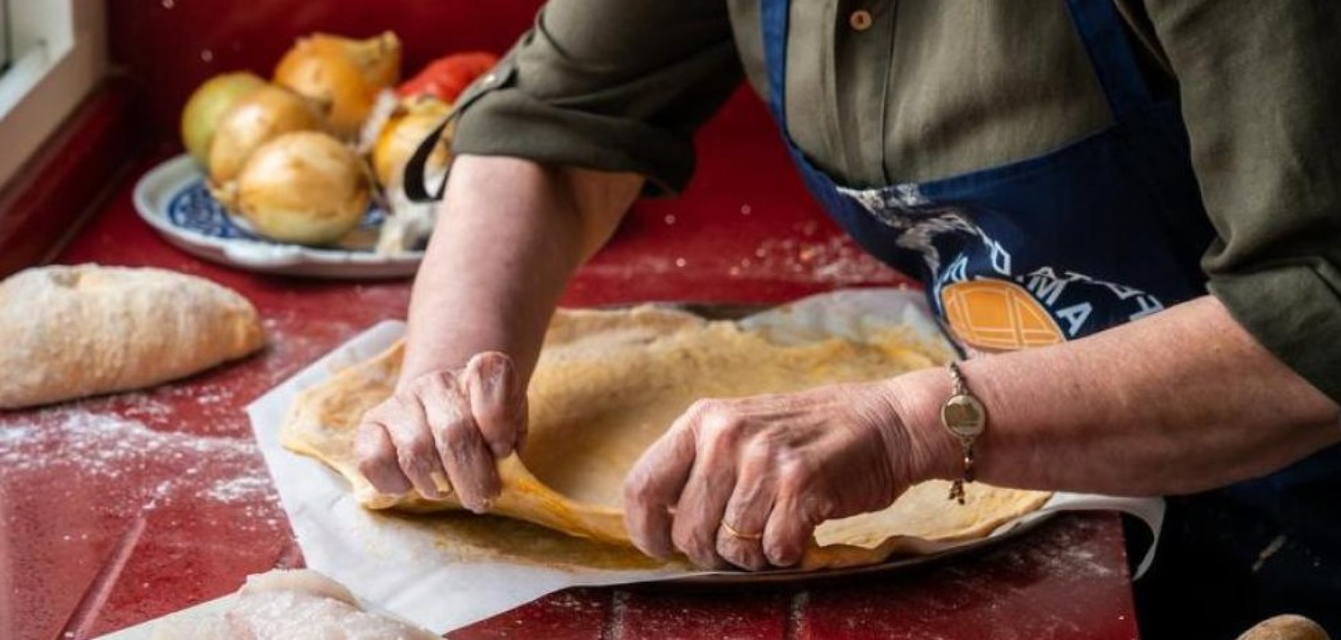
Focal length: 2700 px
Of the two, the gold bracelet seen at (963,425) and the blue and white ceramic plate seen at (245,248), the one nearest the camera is the gold bracelet.
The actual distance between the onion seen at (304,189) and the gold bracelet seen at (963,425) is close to 0.59 m.
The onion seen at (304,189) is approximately 0.09 m in width.
